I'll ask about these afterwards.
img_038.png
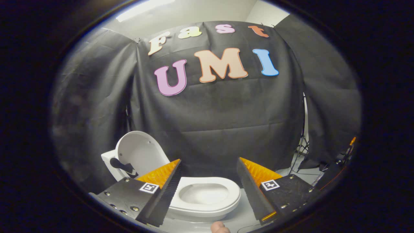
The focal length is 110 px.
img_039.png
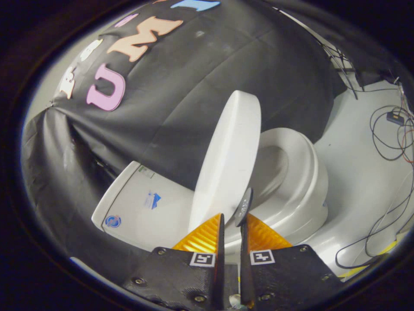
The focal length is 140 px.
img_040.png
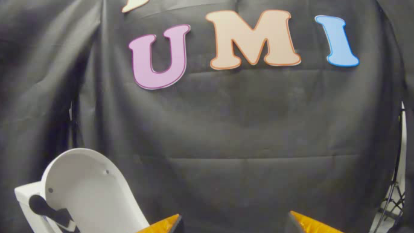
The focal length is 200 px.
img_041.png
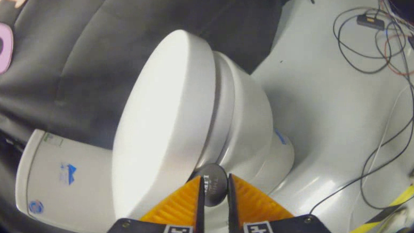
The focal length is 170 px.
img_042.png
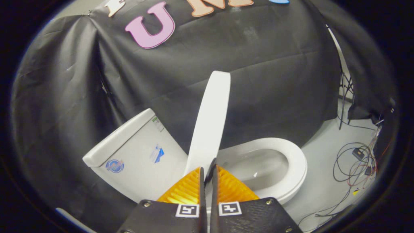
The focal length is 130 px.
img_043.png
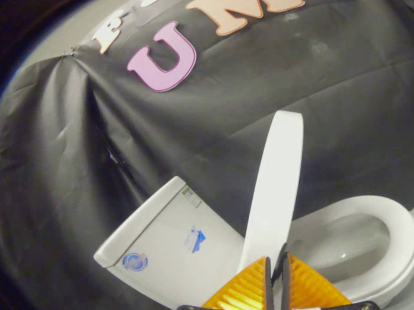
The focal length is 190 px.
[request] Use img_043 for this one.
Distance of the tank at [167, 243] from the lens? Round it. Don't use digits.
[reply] Forty centimetres.
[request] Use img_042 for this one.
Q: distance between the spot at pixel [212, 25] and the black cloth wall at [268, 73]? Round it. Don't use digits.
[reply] Forty-one centimetres.
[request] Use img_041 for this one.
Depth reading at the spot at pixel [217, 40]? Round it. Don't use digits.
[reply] Sixty-three centimetres.
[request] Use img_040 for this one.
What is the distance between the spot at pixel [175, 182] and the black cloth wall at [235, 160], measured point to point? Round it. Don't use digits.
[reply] Twenty-nine centimetres.
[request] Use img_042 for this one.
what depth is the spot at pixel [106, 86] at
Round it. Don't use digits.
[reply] Sixty centimetres.
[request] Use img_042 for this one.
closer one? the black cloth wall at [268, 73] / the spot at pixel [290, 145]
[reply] The spot at pixel [290, 145].
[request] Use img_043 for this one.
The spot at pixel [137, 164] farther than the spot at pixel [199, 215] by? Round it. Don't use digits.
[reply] Twenty-seven centimetres.
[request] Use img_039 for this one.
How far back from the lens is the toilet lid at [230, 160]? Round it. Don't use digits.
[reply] Thirteen centimetres.
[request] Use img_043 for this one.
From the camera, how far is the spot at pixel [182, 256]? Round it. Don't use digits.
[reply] Forty centimetres.
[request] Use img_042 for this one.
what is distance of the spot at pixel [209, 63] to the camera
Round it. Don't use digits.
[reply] Sixty-two centimetres.
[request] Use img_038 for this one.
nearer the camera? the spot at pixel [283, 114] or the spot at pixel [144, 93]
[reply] The spot at pixel [283, 114].
